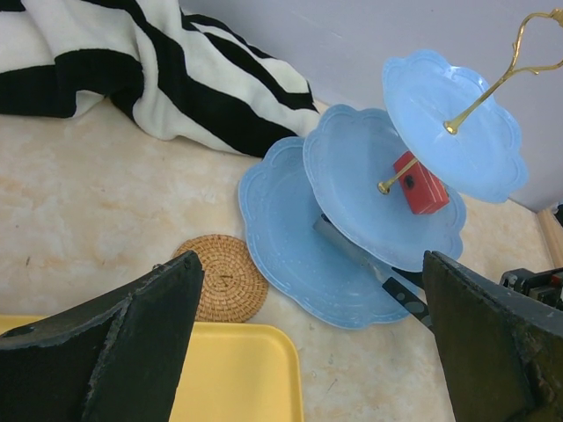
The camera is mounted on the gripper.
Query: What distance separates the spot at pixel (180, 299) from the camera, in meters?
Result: 0.128
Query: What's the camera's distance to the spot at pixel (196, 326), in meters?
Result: 0.341
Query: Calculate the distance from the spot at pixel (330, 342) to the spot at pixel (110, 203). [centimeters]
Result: 26.3
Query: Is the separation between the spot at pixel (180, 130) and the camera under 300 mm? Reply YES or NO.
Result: NO
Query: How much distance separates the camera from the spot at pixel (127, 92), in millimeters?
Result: 413
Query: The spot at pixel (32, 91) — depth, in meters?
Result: 0.366
